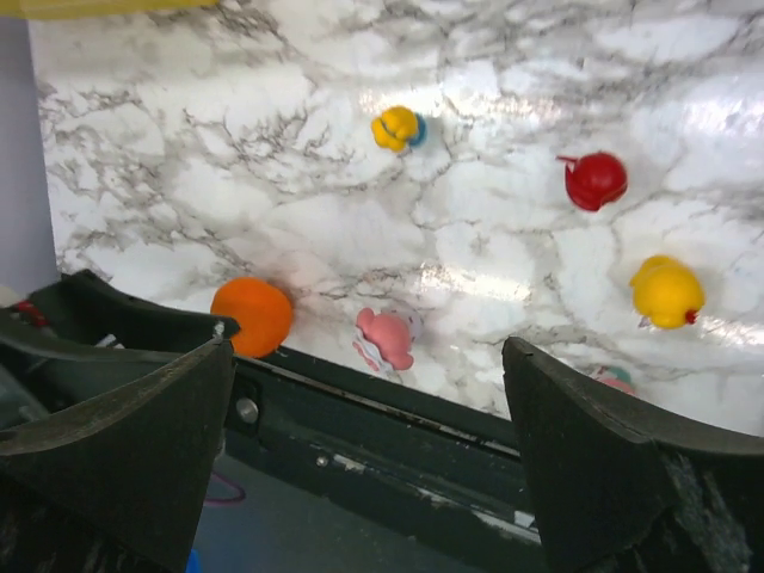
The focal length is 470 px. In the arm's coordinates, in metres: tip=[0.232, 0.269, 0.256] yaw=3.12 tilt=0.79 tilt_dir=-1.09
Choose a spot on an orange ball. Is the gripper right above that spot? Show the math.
Orange ball: pixel (260, 309)
Spot straight below the gripper: (514, 258)
Offset right in the picture ≈ -0.208 m
Offset up in the picture ≈ -0.050 m
Picture right, in the arm's axes = (cos(yaw), sin(yaw)) = (cos(3.12), sin(3.12)) = (-1.000, 0.022)
Picture up, in the arm's axes = (-sin(yaw), cos(yaw)) = (-0.022, -1.000)
Move = offset right × picture right + offset up × picture up = -0.208 × (-1.000, 0.022) + (-0.050) × (-0.022, -1.000) = (0.209, 0.045) m
New position = tip + move = (0.232, 0.269) + (0.209, 0.045) = (0.441, 0.314) m
Distance to move = √(0.209² + 0.045²) = 0.214 m
Lined up (within 0.02 m)? 0.214 ≥ 0.02, so no
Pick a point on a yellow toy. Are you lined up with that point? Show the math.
Yellow toy: pixel (670, 297)
Spot straight below the gripper: (514, 258)
Offset right in the picture ≈ 0.101 m
Offset up in the picture ≈ -0.012 m
Picture right, in the arm's axes = (cos(yaw), sin(yaw)) = (cos(3.12), sin(3.12)) = (-1.000, 0.022)
Picture up, in the arm's axes = (-sin(yaw), cos(yaw)) = (-0.022, -1.000)
Move = offset right × picture right + offset up × picture up = 0.101 × (-1.000, 0.022) + (-0.012) × (-0.022, -1.000) = (-0.101, 0.014) m
New position = tip + move = (0.232, 0.269) + (-0.101, 0.014) = (0.131, 0.283) m
Distance to move = √((-0.101)² + 0.014²) = 0.102 m
Lined up (within 0.02 m)? 0.102 ≥ 0.02, so no
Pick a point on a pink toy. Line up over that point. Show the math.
Pink toy: pixel (386, 334)
Spot straight below the gripper: (514, 258)
Offset right in the picture ≈ -0.086 m
Offset up in the picture ≈ -0.058 m
Picture right, in the arm's axes = (cos(yaw), sin(yaw)) = (cos(3.12), sin(3.12)) = (-1.000, 0.022)
Picture up, in the arm's axes = (-sin(yaw), cos(yaw)) = (-0.022, -1.000)
Move = offset right × picture right + offset up × picture up = -0.086 × (-1.000, 0.022) + (-0.058) × (-0.022, -1.000) = (0.087, 0.056) m
New position = tip + move = (0.232, 0.269) + (0.087, 0.056) = (0.319, 0.325) m
Distance to move = √(0.087² + 0.056²) = 0.103 m
Already lined up (within 0.02 m)? 0.103 ≥ 0.02, so no
